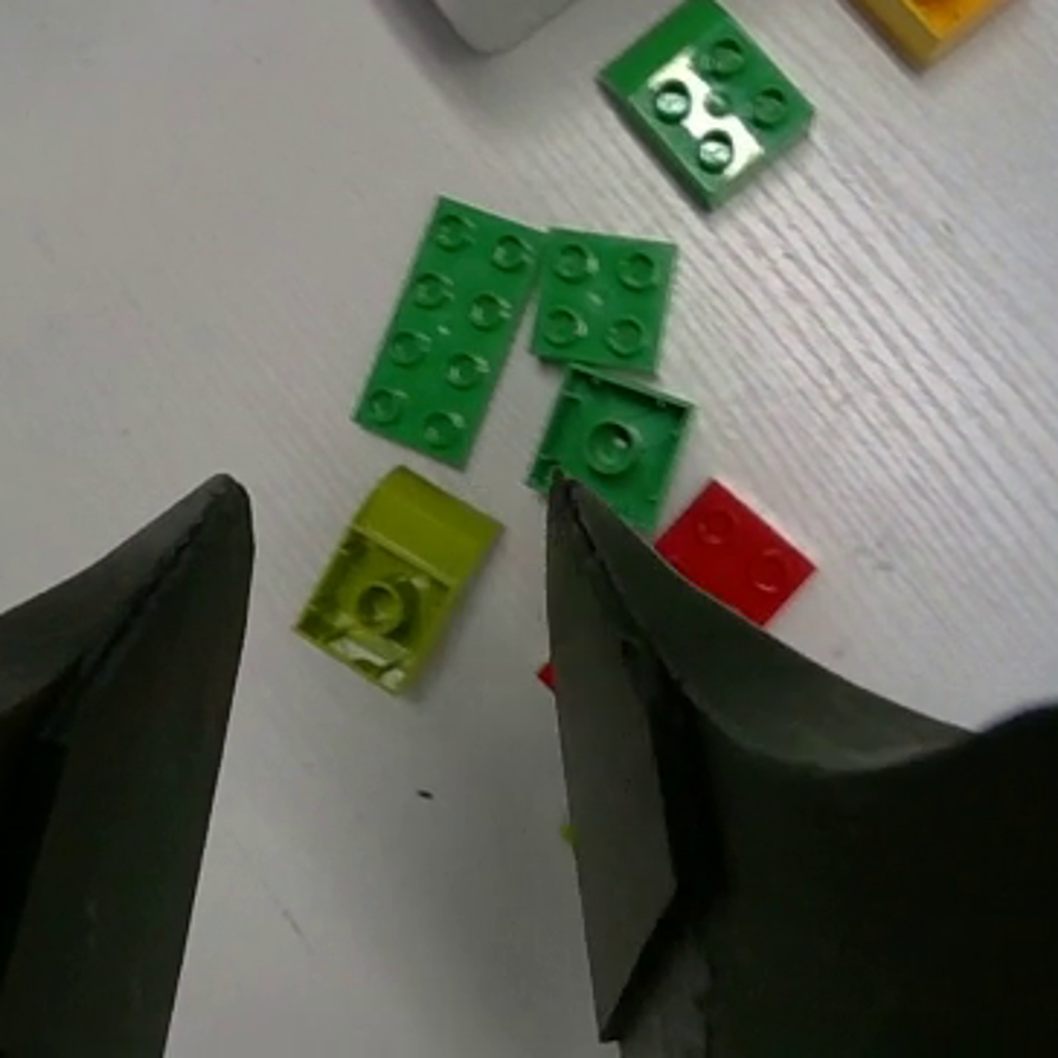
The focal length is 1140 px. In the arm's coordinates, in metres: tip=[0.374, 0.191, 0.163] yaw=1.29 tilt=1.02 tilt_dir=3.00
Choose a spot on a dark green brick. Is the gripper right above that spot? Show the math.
Dark green brick: at (693, 85)
Where the gripper would land: (552, 505)
Error right in the picture ≈ 0.038 m
Error up in the picture ≈ 0.100 m
Picture right, in the arm's axes = (cos(yaw), sin(yaw)) = (cos(1.29), sin(1.29)) = (0.277, 0.961)
Picture up, in the arm's axes = (-sin(yaw), cos(yaw)) = (-0.961, 0.277)
Move = error right × picture right + error up × picture up = 0.038 × (0.277, 0.961) + 0.100 × (-0.961, 0.277) = (-0.086, 0.064) m
Target = tip + move = (0.374, 0.191) + (-0.086, 0.064) = (0.288, 0.255) m
Length of the move = √((-0.086)² + 0.064²) = 0.107 m
Lined up (within 0.02 m)? 0.107 ≥ 0.02, so no
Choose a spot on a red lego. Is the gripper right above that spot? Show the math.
Red lego: at (719, 542)
Where the gripper would land: (552, 505)
Error right in the picture ≈ 0.041 m
Error up in the picture ≈ -0.008 m
Picture right, in the arm's axes = (cos(yaw), sin(yaw)) = (cos(1.29), sin(1.29)) = (0.277, 0.961)
Picture up, in the arm's axes = (-sin(yaw), cos(yaw)) = (-0.961, 0.277)
Move = error right × picture right + error up × picture up = 0.041 × (0.277, 0.961) + (-0.008) × (-0.961, 0.277) = (0.019, 0.037) m
Target = tip + move = (0.374, 0.191) + (0.019, 0.037) = (0.393, 0.228) m
Length of the move = √(0.019² + 0.037²) = 0.042 m
Lined up (within 0.02 m)? 0.042 ≥ 0.02, so no
